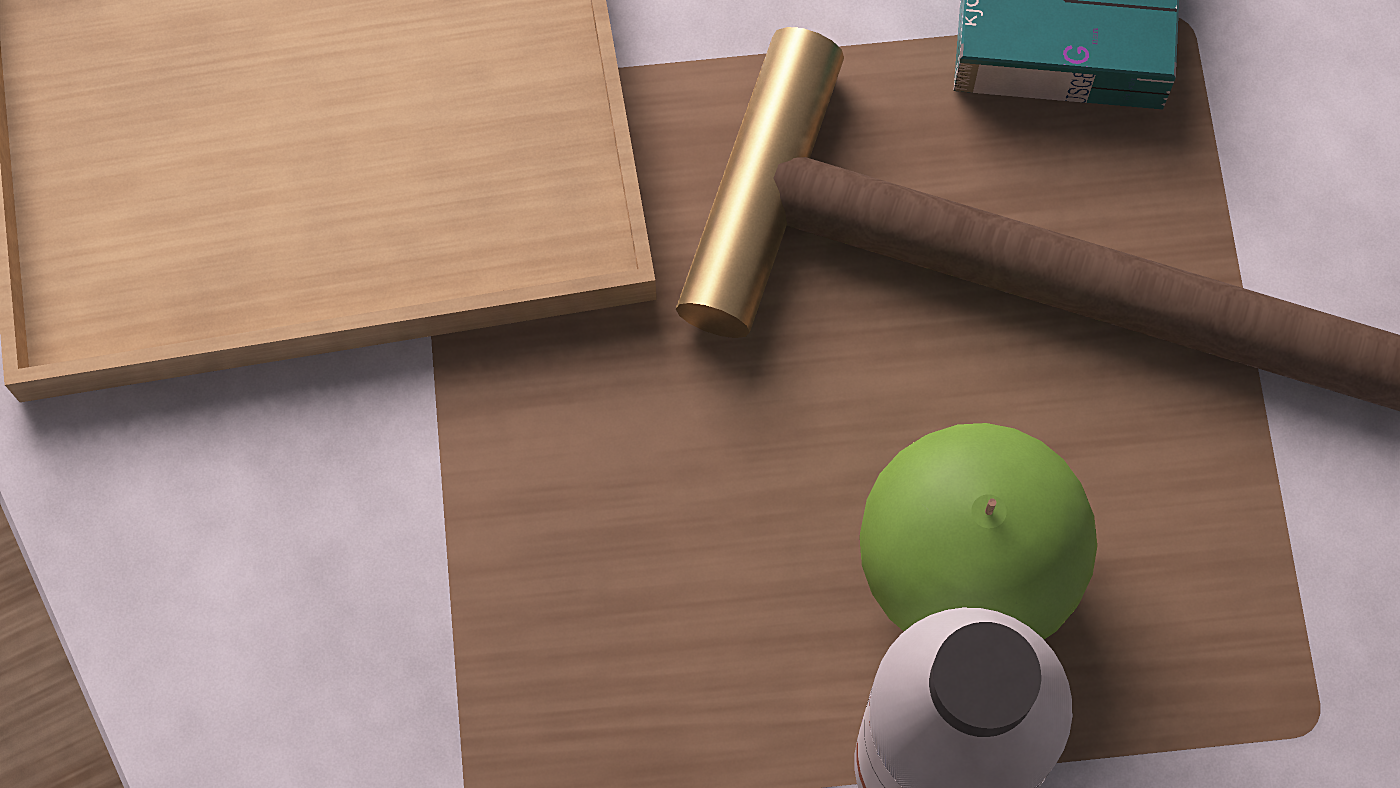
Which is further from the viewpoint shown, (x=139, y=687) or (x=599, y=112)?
(x=599, y=112)

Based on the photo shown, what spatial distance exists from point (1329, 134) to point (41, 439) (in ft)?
1.537

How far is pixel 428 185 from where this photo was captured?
879 mm

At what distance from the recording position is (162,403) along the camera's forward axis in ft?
2.811

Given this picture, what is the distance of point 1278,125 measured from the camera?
88.7cm

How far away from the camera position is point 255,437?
2.797 ft

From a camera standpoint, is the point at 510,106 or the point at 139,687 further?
the point at 510,106

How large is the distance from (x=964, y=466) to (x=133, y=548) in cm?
28.5

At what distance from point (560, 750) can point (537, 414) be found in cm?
11.8

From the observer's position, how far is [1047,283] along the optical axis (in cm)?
84.5

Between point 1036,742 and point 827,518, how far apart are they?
157mm

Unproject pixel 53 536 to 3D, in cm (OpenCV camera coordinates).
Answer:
(-22.1, 4.9, 84.2)

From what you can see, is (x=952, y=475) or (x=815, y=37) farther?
(x=815, y=37)

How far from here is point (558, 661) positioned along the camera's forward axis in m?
0.826

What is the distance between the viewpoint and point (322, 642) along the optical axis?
0.829 m

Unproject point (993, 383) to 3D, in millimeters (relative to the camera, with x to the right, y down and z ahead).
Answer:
(102, -4, 857)

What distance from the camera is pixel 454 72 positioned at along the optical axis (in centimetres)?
89.3
